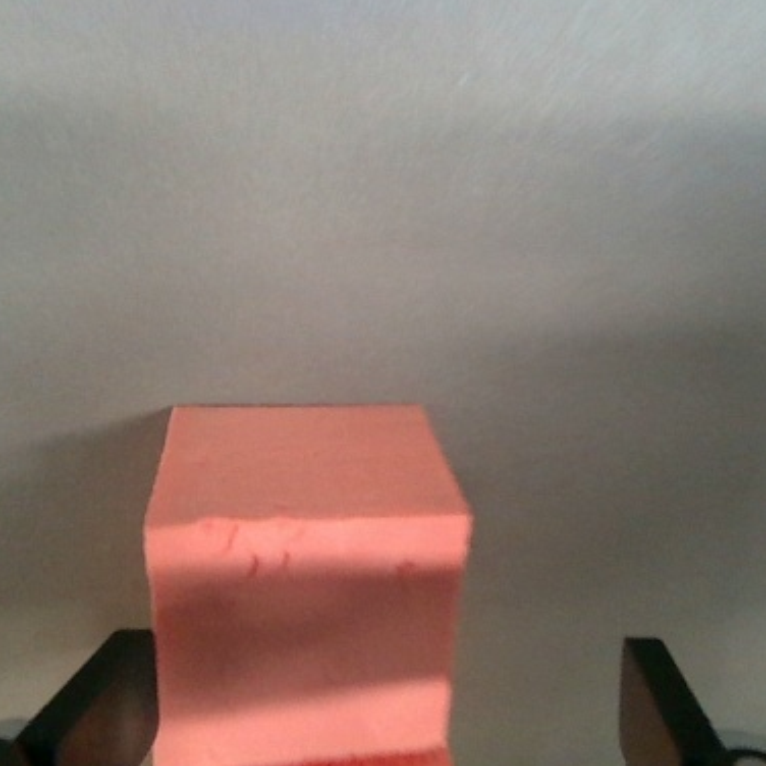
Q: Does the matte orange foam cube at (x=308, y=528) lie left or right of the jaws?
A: left
